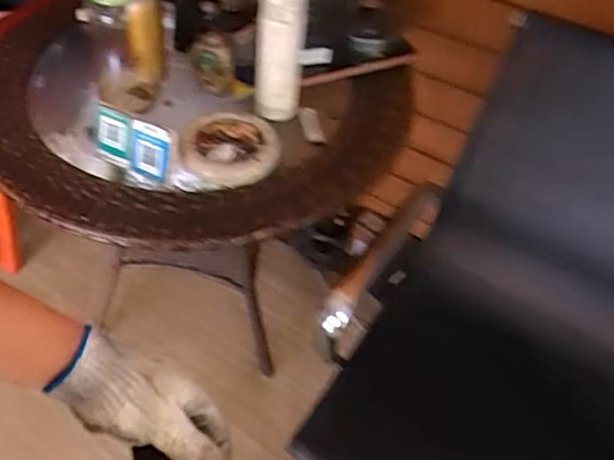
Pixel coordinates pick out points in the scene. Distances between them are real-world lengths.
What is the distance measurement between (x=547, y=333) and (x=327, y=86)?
0.701 meters

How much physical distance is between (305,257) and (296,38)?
931mm

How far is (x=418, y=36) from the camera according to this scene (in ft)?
4.358

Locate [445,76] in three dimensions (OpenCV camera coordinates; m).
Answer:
(0.282, -0.323, 1.399)

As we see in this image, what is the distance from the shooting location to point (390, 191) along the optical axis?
1633mm

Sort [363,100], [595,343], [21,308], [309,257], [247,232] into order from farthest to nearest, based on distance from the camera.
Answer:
[309,257] → [595,343] → [363,100] → [247,232] → [21,308]

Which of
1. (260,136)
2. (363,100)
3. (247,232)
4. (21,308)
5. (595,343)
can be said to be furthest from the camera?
(595,343)

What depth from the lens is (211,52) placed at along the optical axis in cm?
105.0

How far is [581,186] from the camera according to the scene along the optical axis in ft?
4.041

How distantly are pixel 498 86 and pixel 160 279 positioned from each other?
0.869m

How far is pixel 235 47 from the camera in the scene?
43.23 inches

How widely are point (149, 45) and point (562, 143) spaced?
738 millimetres

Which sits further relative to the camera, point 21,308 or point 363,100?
point 363,100

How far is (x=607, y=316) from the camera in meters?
1.313

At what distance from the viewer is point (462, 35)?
1.319 metres

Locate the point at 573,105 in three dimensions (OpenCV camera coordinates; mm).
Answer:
(435, -209, 1149)

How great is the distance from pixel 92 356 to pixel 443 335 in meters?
0.914

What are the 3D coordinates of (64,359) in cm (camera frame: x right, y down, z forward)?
(-17.0, 9.1, 43.0)

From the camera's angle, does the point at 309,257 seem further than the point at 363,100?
Yes

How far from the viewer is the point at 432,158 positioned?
5.121 ft

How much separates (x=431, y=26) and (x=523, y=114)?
25.8cm

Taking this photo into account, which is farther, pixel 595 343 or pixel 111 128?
pixel 595 343

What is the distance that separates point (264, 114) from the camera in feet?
3.493
